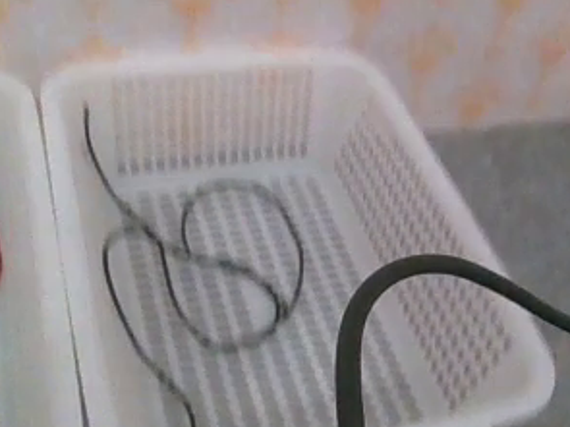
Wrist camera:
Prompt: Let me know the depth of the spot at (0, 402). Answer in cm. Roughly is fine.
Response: About 49 cm.

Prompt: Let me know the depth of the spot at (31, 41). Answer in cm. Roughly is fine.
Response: About 56 cm.

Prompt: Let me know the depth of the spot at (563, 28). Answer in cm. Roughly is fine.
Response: About 70 cm.

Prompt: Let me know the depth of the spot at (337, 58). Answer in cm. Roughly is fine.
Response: About 63 cm.

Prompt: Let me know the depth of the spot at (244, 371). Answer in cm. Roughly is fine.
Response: About 53 cm.

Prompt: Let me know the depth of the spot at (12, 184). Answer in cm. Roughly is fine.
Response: About 53 cm.

